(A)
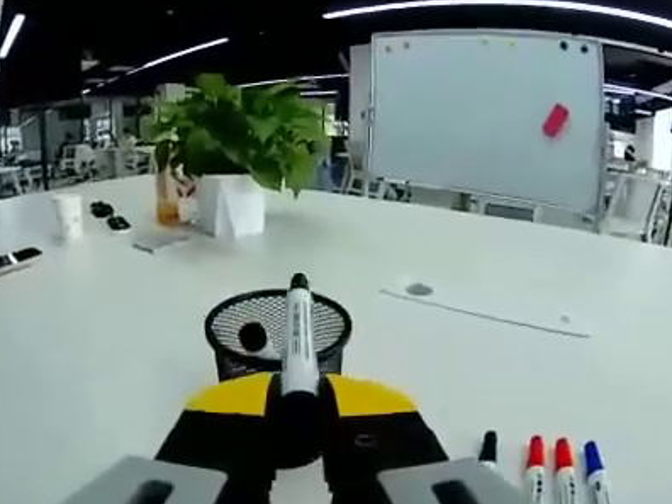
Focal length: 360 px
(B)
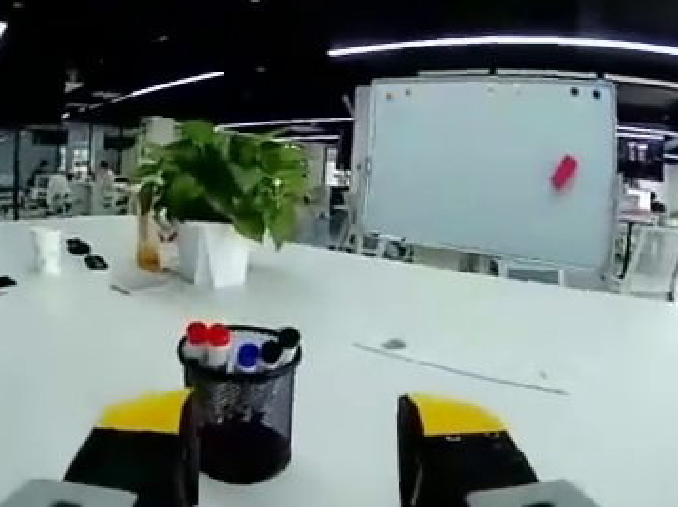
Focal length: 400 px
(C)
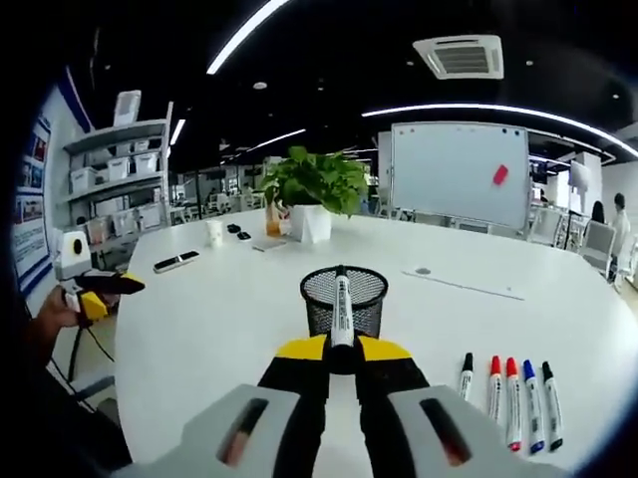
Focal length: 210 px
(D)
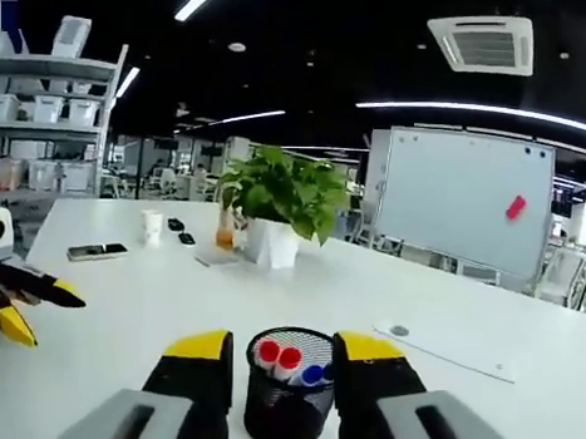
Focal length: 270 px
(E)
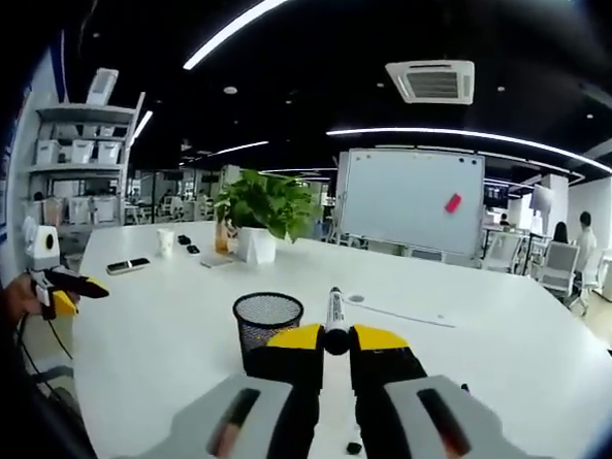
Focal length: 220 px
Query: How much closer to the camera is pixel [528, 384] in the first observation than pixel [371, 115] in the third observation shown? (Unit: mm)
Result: 3562
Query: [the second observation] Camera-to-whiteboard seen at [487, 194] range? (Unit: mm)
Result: 1259
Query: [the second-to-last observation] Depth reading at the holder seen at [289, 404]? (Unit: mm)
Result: 168
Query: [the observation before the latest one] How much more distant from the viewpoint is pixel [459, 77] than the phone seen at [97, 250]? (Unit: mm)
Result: 1858
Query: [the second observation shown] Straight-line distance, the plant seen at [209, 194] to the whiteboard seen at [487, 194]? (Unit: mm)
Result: 939
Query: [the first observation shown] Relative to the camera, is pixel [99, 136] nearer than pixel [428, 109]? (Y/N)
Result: N
